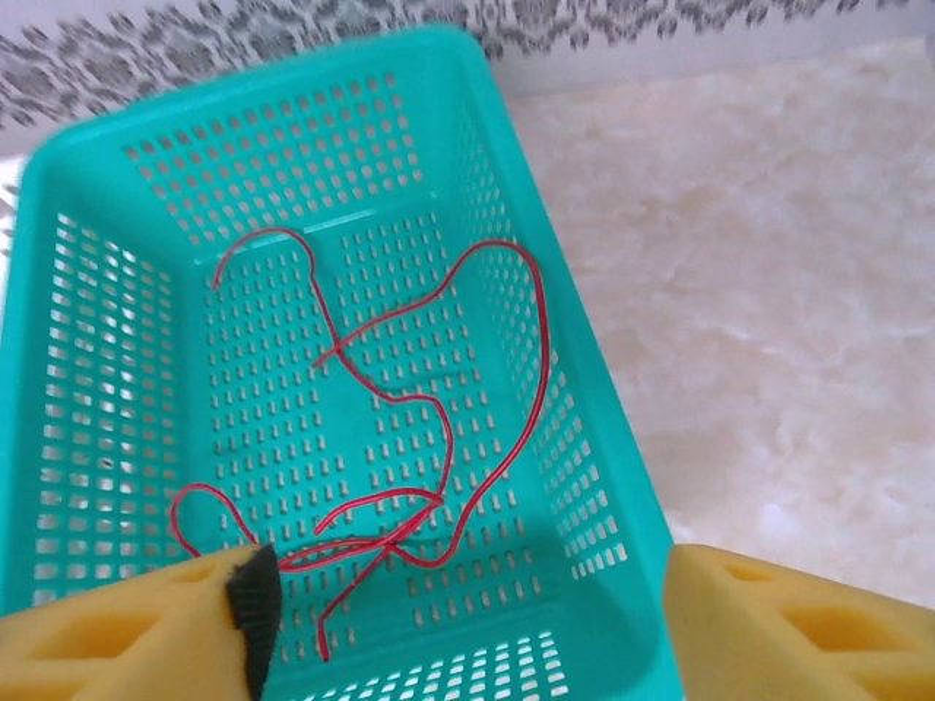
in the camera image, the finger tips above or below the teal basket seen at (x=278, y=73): below
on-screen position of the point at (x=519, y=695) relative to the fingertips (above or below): below
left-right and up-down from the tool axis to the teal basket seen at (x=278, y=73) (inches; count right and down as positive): [-4, -3]
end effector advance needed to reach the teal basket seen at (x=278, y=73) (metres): 0.29
